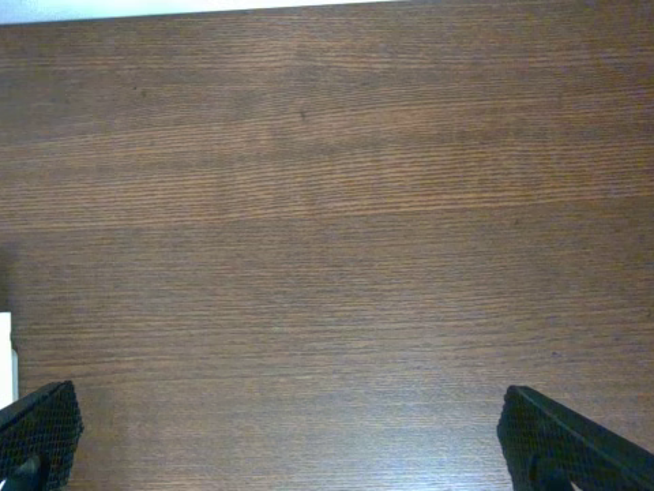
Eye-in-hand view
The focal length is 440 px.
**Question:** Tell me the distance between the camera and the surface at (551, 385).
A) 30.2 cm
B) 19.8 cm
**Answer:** A

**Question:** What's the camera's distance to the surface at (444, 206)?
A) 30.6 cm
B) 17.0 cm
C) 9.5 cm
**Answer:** A

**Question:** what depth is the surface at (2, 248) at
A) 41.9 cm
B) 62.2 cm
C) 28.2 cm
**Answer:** C

